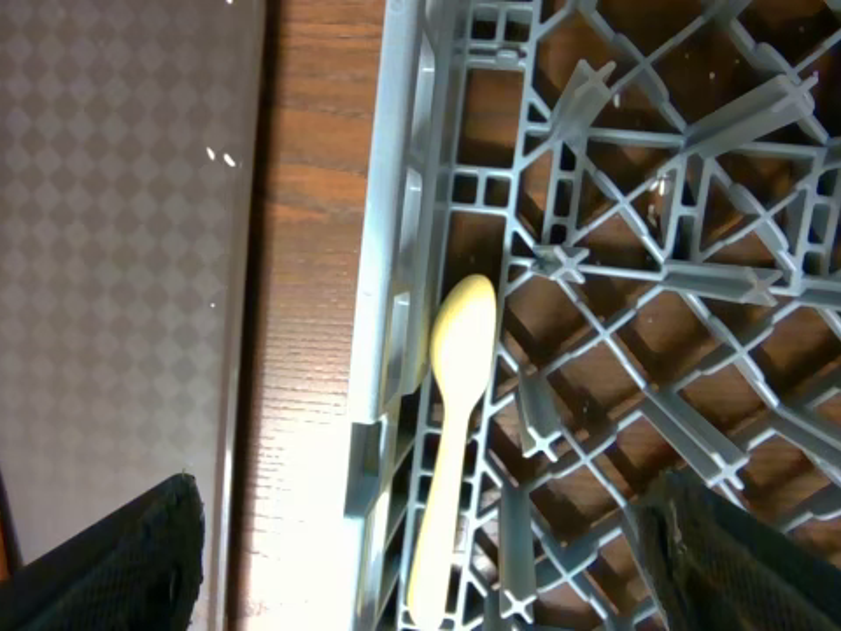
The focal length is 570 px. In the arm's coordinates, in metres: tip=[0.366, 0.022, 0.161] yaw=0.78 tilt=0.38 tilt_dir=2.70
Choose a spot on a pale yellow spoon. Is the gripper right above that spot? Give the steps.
Pale yellow spoon: at (465, 323)
Spot straight below the gripper: (461, 377)
Error right in the image ≈ 0.001 m
Error up in the image ≈ 0.021 m
Image right, in the arm's axes = (cos(yaw), sin(yaw)) = (cos(0.78), sin(0.78)) = (0.711, 0.703)
Image up, in the arm's axes = (-sin(yaw), cos(yaw)) = (-0.703, 0.711)
Move = error right · image right + error up · image up = 0.001 · (0.711, 0.703) + 0.021 · (-0.703, 0.711) = (-0.014, 0.016) m
Target = tip + move = (0.366, 0.022) + (-0.014, 0.016) = (0.352, 0.038) m
Distance to move = √((-0.014)² + 0.016²) = 0.021 m
Lined up (within 0.02 m)? 0.021 ≥ 0.02, so no
